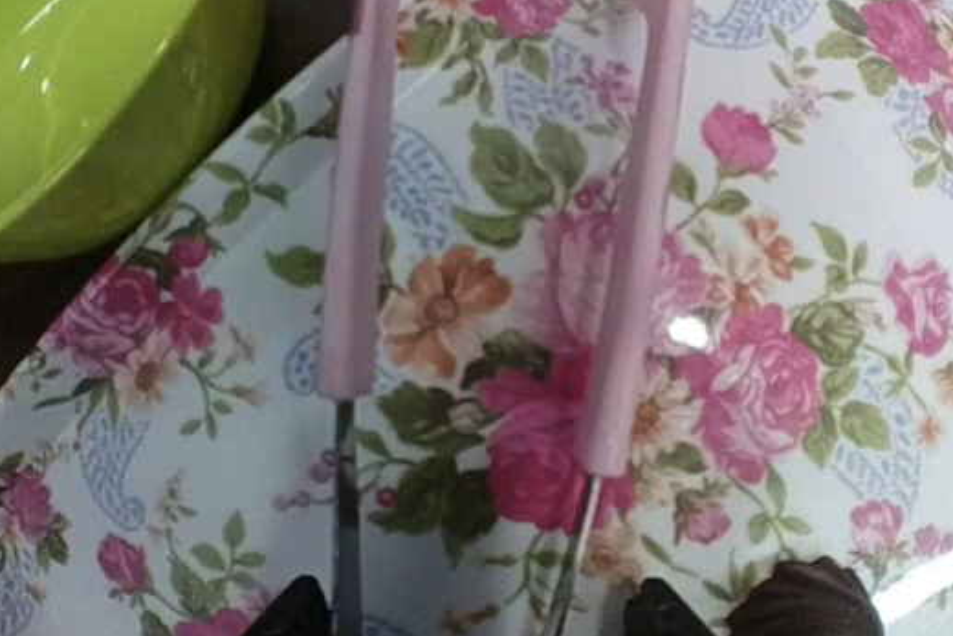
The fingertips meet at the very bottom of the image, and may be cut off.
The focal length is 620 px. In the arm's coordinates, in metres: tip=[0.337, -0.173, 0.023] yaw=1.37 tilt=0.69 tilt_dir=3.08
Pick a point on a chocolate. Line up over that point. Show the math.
Chocolate: at (809, 635)
Spot straight below the gripper: (482, 602)
Error right in the image ≈ 0.054 m
Error up in the image ≈ -0.005 m
Image right, in the arm's axes = (cos(yaw), sin(yaw)) = (cos(1.37), sin(1.37)) = (0.199, 0.980)
Image up, in the arm's axes = (-sin(yaw), cos(yaw)) = (-0.980, 0.199)
Move = error right × image right + error up × image up = 0.054 × (0.199, 0.980) + (-0.005) × (-0.980, 0.199) = (0.016, 0.052) m
New position = tip + move = (0.337, -0.173) + (0.016, 0.052) = (0.353, -0.121) m
Distance to move = √(0.016² + 0.052²) = 0.054 m
Lined up before moving (within 0.02 m)? 0.054 ≥ 0.02, so no
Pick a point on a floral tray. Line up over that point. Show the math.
Floral tray: at (897, 200)
Spot straight below the gripper: (482, 602)
Error right in the image ≈ 0.085 m
Error up in the image ≈ 0.072 m
Image right, in the arm's axes = (cos(yaw), sin(yaw)) = (cos(1.37), sin(1.37)) = (0.199, 0.980)
Image up, in the arm's axes = (-sin(yaw), cos(yaw)) = (-0.980, 0.199)
Move = error right × image right + error up × image up = 0.085 × (0.199, 0.980) + 0.072 × (-0.980, 0.199) = (-0.054, 0.098) m
New position = tip + move = (0.337, -0.173) + (-0.054, 0.098) = (0.283, -0.075) m
Distance to move = √((-0.054)² + 0.098²) = 0.112 m
Lined up before moving (within 0.02 m)? 0.112 ≥ 0.02, so no
